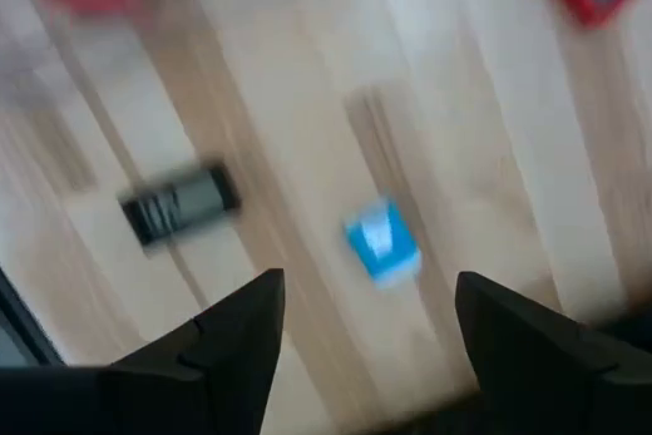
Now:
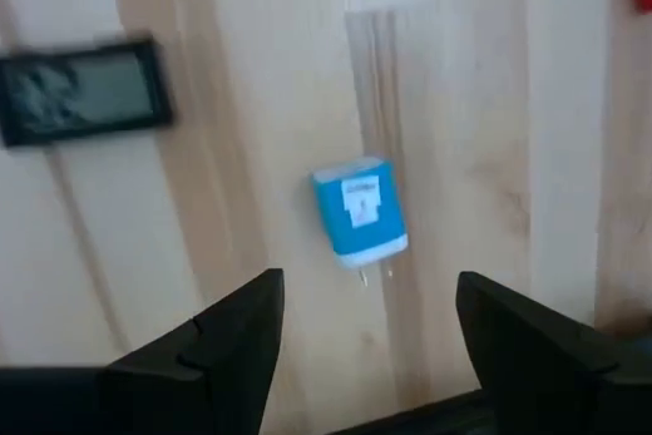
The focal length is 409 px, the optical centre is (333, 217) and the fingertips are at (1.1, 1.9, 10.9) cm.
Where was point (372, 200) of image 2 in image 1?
[385, 231]
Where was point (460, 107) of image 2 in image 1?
[448, 143]
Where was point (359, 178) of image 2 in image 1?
[372, 219]
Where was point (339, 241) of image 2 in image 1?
[369, 265]
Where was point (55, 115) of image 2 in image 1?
[168, 223]
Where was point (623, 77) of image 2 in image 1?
[587, 83]
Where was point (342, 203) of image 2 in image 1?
[364, 238]
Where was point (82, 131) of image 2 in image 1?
[183, 226]
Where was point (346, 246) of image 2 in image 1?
[375, 267]
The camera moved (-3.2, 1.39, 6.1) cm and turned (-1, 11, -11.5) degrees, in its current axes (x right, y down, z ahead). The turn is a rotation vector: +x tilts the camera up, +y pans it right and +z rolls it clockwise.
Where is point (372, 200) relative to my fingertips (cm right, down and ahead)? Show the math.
Same point in image 1: (385, 231)
Lens distortion: small
Without the rotation = (385, 231) rotated by (1, -11, 11.5) degrees = (304, 226)
Shift in x = 304 - 372 = -68 px
Pixels from centre = 304 - 333 = -29 px
Depth = (focal length · move right - pixels from centre · move ahead) / shift = (409 · (-3.2) - (-29) · 6.1) / (-68) = (-1308.8 - (-176.9)) / (-68) = -1131.9 / (-68) = 16.6 cm
Right of the camera = (x - centre x) · depth / focal length = (372 - 333) · 16.6 / 409 = 1.6 cm
Down from the camera = (y - centre y) · depth / focal length = (200 - 217) · 16.6 / 409 = -0.7 cm
From the fingertips = (right, down, depth) - fingertips = (1.6, -0.7, 16.6) - (1.1, 1.9, 10.9) = (0.5, -2.6, 5.7) cm
Between the fingers? no
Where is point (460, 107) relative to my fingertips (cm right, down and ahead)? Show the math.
Same point in image 1: (448, 143)
Lens distortion: small
Without the rotation = (448, 143) rotated by (1, -11, 11.5) degrees = (380, 154)
Shift in x = 380 - 460 = -80 px
Pixels from centre = 380 - 333 = 47 px
Depth = (focal length · move right - pixels from centre · move ahead) / shift = (409 · (-3.2) - 47 · 6.1) / (-80) = (-1308.8 - 286.7) / (-80) = -1595.5 / (-80) = 19.9 cm
Right of the camera = (x - centre x) · depth / focal length = (460 - 333) · 19.9 / 409 = 6.2 cm
Down from the camera = (y - centre y) · depth / focal length = (107 - 217) · 19.9 / 409 = -5.4 cm
From the fingertips = (right, down, depth) - fingertips = (6.2, -5.4, 19.9) - (1.1, 1.9, 10.9) = (5.1, -7.3, 9.0) cm
Between the fingers? no
